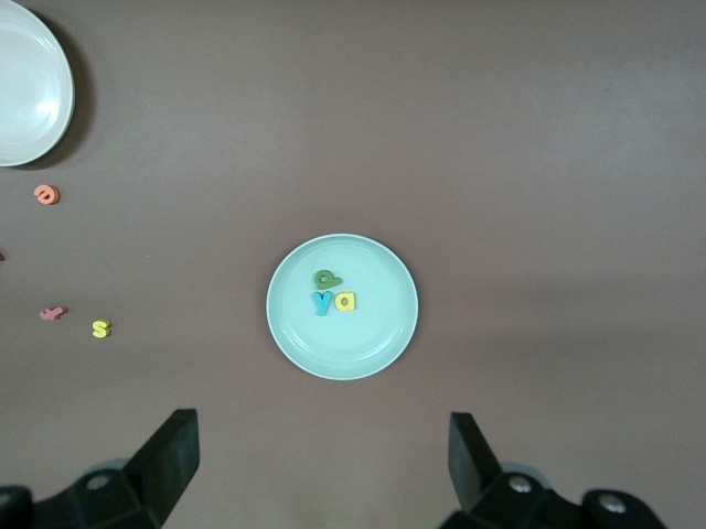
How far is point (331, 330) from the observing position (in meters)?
0.586

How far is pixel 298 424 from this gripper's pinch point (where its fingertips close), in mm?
490

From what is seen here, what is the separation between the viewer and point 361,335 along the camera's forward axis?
586 millimetres

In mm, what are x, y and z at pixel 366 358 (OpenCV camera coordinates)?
(15, 127, 585)

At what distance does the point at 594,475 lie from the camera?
61.6cm

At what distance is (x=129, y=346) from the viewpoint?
60.5 cm

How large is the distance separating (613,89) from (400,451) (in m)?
0.561

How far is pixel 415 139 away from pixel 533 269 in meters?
0.233

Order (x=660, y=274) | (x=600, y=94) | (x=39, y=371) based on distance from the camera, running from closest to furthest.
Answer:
1. (x=600, y=94)
2. (x=660, y=274)
3. (x=39, y=371)

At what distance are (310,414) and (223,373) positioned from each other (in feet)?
0.454

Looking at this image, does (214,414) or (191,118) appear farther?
(214,414)

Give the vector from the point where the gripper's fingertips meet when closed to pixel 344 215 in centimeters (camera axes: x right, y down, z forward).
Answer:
(-0.4, -12.7, 40.0)

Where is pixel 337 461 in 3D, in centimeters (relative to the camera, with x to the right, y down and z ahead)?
(-2.8, 28.7, 62.6)

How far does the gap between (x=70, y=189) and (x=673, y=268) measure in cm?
81.4

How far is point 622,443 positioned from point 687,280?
9.72 inches

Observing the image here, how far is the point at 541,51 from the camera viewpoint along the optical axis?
522 millimetres

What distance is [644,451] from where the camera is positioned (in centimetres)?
60.7

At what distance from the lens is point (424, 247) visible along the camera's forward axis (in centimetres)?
56.8

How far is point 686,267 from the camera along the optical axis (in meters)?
0.561

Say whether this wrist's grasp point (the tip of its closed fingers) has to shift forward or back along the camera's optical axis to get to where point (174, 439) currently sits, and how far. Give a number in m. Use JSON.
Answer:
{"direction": "back", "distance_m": 0.034}

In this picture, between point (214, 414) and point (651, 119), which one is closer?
point (651, 119)

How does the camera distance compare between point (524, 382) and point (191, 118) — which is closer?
point (191, 118)

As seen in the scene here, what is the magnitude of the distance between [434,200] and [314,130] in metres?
0.178

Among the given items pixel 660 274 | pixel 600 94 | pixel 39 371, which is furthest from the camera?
pixel 39 371

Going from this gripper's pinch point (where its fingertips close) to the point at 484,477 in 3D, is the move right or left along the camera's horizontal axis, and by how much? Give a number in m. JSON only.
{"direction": "right", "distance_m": 0.045}

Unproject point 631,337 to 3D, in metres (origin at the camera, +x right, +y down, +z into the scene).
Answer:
(0.378, 0.098, 0.580)

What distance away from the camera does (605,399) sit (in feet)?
1.956
